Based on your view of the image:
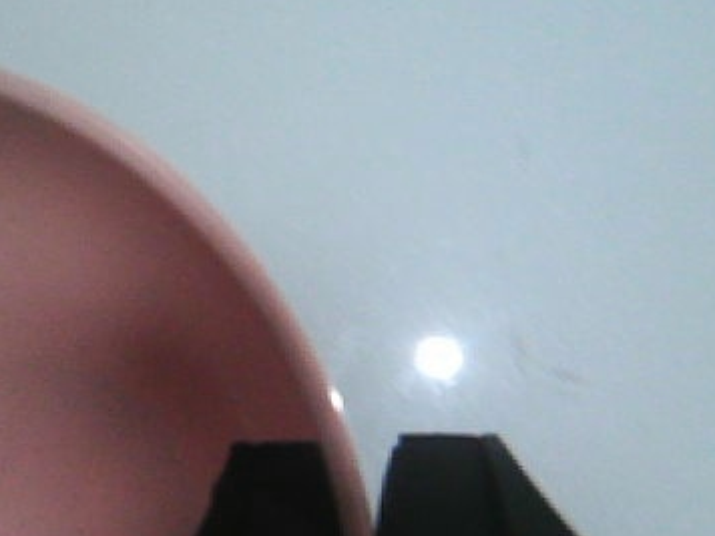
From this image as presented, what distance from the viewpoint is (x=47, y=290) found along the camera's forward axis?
15.5 centimetres

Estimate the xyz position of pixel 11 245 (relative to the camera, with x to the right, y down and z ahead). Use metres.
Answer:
(-0.053, -0.003, 0.150)

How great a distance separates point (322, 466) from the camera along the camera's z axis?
0.11m

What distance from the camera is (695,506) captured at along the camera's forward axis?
31.3 centimetres

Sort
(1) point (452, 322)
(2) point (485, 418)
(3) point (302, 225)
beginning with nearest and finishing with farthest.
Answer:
(2) point (485, 418) < (1) point (452, 322) < (3) point (302, 225)

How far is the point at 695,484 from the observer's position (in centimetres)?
31.7

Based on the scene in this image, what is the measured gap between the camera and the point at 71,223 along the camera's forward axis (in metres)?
0.15

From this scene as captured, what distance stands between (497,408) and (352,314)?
0.06 metres

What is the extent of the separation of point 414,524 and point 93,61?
38.1cm

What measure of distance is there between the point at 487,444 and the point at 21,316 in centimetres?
8.3

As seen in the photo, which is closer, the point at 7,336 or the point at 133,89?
the point at 7,336

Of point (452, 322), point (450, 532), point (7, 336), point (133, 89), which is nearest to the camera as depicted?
point (450, 532)

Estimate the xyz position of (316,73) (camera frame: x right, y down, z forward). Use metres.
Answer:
(-0.018, -0.085, 0.431)

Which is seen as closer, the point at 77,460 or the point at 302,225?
the point at 77,460

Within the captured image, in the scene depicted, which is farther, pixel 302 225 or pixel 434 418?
pixel 302 225

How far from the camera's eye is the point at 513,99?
418 millimetres

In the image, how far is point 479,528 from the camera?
100 mm

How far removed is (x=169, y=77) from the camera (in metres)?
0.43

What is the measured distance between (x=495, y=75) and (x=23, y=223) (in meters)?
0.31

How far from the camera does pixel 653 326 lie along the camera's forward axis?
1.152ft

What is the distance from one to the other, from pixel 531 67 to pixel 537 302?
0.12m

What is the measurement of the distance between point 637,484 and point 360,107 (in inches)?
7.51

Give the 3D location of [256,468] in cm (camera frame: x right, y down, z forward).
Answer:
(-1.1, 2.3, 11.2)
